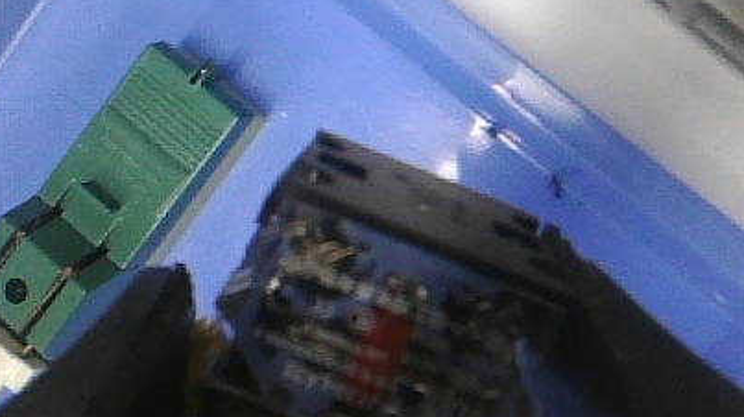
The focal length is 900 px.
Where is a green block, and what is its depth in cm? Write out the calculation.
Pixel: (154, 142)
Endpoints: (0, 320), (208, 80)
Size in pixels = sqrt((208 - 0)^2 + (320 - 80)^2) = 318 px
Real size: about 10.6 cm
Depth = focal length * real size / size in pixels = 900 * 10.6 / 318 = 30.0 cm
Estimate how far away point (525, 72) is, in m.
0.284
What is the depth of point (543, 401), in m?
0.110
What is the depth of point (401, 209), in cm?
11.3
